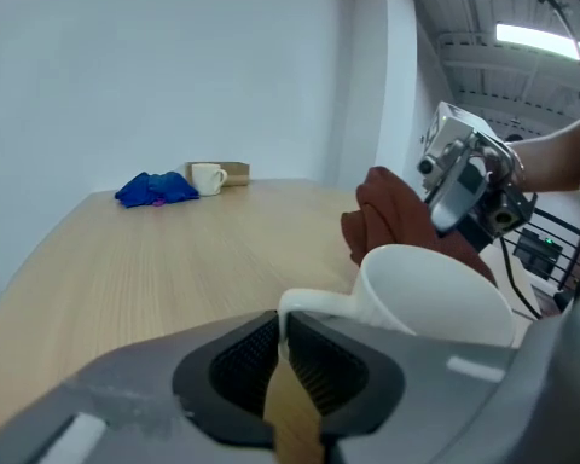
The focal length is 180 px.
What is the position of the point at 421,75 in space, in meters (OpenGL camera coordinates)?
(1.573, 1.760, -1.444)

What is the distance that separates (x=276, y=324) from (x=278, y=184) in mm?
686

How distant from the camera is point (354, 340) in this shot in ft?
0.238

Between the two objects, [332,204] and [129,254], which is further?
[332,204]

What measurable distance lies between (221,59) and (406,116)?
111.0 centimetres

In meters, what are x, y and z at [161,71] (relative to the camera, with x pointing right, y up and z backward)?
(-0.429, 0.540, -0.395)

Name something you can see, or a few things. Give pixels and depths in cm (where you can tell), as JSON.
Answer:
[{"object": "small cup", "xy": [208, 179], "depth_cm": 47.7}, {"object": "cardboard box", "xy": [233, 172], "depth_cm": 61.2}, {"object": "blue rag", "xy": [154, 189], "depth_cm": 38.6}, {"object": "white mug", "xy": [435, 295]}]

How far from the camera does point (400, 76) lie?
77.5 cm

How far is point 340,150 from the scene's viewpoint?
103.8cm

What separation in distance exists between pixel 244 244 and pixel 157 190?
0.311 meters

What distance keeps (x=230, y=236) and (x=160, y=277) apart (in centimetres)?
13.6

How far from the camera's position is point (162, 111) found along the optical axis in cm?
46.5

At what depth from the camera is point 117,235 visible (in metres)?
0.247

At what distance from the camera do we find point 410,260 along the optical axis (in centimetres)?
11.7

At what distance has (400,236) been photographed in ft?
0.409

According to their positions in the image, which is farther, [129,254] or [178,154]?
[178,154]

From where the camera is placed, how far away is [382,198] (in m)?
0.134

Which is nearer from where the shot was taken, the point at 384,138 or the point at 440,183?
the point at 440,183
